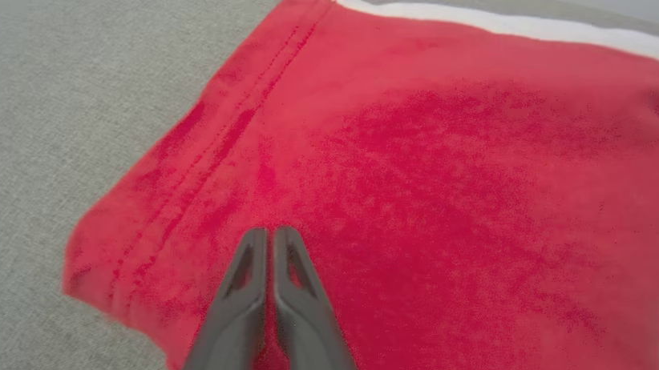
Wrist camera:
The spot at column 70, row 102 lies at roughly 209 mm from the camera.
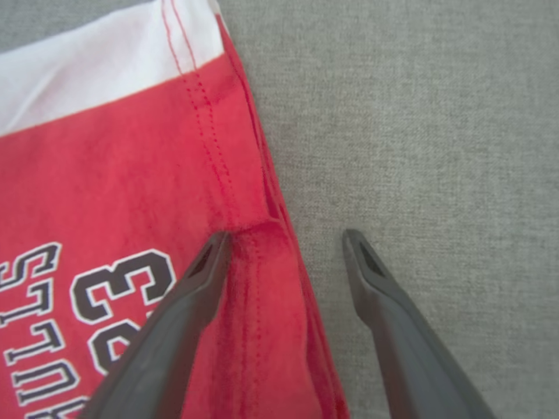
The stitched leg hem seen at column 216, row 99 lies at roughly 120 mm from the camera.
